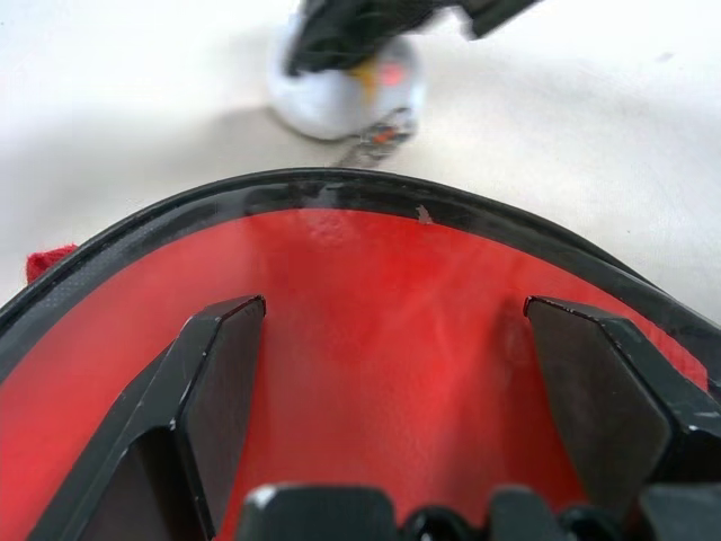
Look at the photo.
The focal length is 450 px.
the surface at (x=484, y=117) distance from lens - 19.6 centimeters.
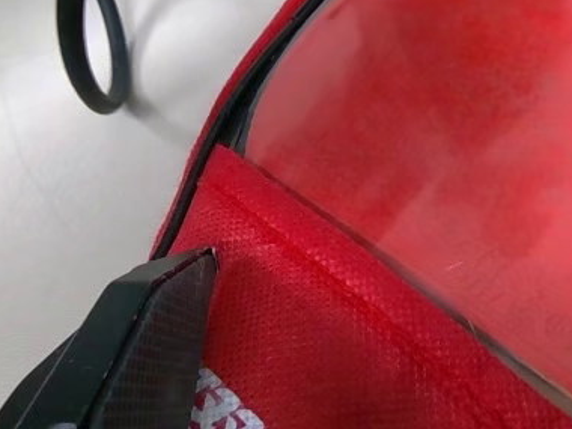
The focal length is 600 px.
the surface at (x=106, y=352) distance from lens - 6.9 centimeters.
